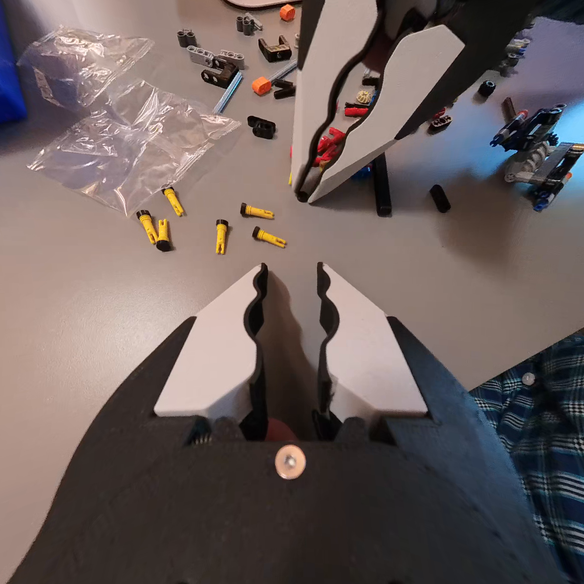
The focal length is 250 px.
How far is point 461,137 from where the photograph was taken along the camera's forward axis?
21.7 centimetres

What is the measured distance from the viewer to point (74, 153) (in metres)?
0.171

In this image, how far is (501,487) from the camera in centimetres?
4.9

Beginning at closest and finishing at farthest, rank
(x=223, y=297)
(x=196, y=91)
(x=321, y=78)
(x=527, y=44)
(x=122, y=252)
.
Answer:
(x=223, y=297), (x=321, y=78), (x=122, y=252), (x=196, y=91), (x=527, y=44)

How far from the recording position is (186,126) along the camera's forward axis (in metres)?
0.186

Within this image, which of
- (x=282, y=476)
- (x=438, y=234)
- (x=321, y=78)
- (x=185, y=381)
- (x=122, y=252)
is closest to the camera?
(x=282, y=476)

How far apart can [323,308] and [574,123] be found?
0.338 meters

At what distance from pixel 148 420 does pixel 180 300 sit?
0.313 feet

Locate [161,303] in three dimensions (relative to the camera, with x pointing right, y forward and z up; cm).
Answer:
(-7.7, 14.4, -0.7)

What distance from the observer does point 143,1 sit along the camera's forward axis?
23.9 centimetres

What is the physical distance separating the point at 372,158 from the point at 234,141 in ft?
0.365

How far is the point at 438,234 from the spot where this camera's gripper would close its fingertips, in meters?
0.114

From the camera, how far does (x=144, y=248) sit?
15.5cm

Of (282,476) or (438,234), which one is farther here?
(438,234)

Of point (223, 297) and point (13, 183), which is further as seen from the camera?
point (13, 183)

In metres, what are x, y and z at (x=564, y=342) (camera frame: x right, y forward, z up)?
(0.183, 0.165, -0.034)

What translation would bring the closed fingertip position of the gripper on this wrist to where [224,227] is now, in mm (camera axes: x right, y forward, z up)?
(-44, 7, 26)

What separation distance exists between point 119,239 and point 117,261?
1.6 cm

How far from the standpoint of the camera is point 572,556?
0.364 ft

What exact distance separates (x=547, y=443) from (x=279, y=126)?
27.8 centimetres

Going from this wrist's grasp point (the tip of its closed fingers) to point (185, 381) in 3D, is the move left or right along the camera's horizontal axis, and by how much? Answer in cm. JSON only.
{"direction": "left", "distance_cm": 3.0}

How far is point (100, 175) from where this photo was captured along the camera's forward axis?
0.167 meters

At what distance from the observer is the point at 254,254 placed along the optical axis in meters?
0.161

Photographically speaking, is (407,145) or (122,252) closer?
(122,252)

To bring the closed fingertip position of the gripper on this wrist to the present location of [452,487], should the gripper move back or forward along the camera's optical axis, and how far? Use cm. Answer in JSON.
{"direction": "back", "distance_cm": 10.6}

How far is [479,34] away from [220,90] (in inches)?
7.36

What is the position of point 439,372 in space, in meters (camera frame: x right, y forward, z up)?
(0.043, 0.072, -0.024)
